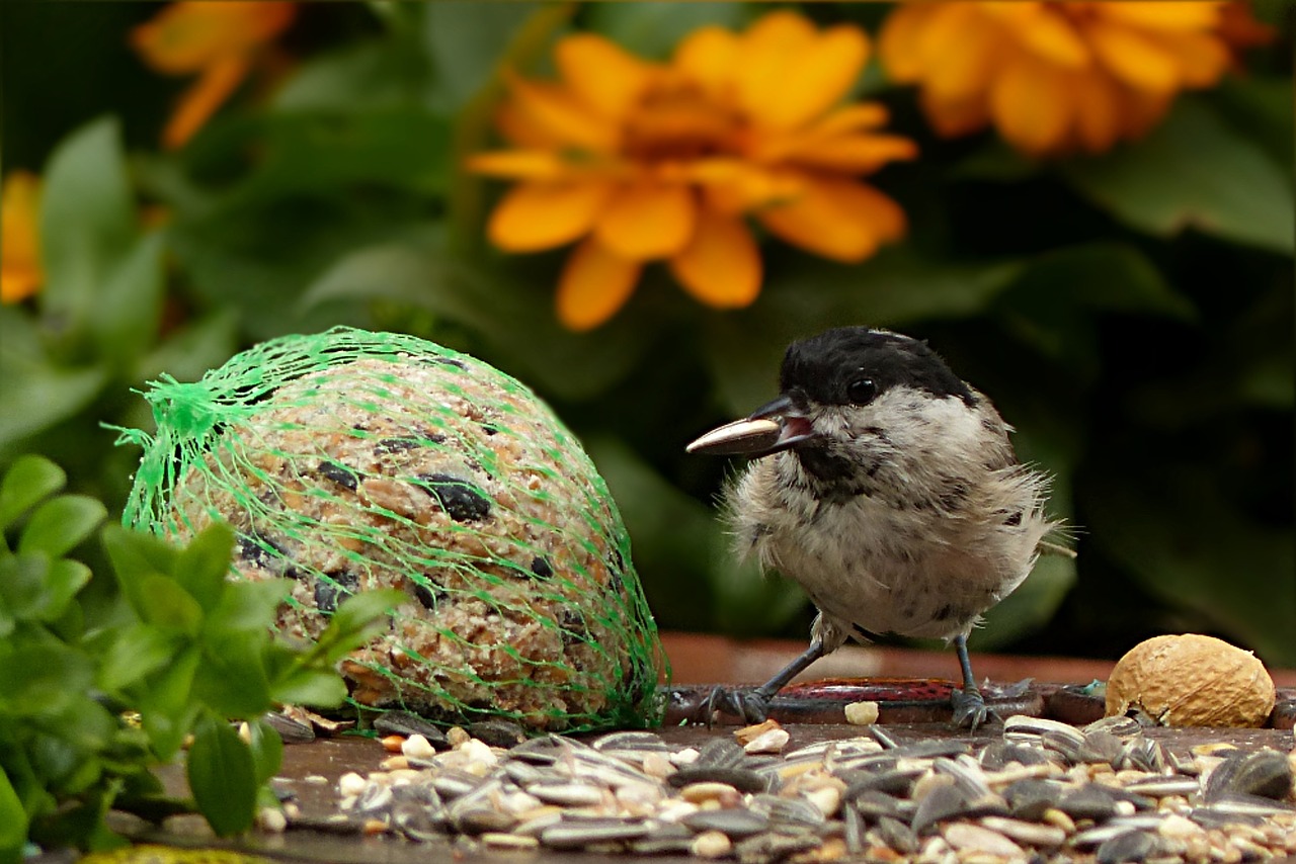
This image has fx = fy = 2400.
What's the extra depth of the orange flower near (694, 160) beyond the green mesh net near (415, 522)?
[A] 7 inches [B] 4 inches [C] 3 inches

C

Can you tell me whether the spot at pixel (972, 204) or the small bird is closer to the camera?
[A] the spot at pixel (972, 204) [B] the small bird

B

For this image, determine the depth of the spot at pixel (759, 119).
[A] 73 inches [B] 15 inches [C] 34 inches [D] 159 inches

B

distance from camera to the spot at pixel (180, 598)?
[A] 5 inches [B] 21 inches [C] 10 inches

C

